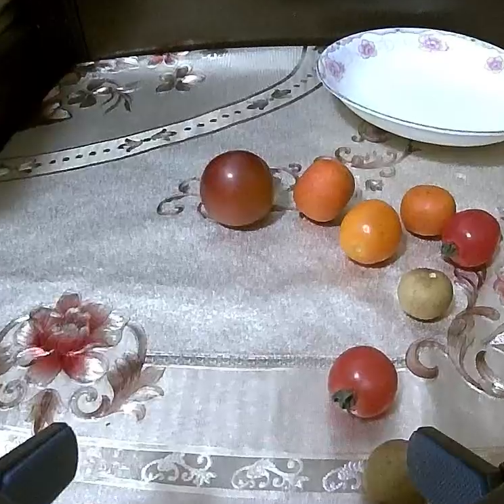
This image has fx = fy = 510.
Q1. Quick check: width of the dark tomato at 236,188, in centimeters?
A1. 4.0 cm or so.

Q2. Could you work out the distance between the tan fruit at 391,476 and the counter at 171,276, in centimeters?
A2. 15.0 cm or so.

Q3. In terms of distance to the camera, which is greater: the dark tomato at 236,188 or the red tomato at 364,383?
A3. The dark tomato is the farther one.

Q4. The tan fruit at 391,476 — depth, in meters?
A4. Somewhere near 0.164 m.

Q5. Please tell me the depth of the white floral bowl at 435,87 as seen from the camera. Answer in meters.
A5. Depth: 0.355 m.

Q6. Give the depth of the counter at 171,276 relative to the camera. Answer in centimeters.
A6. The depth is 25.8 cm.

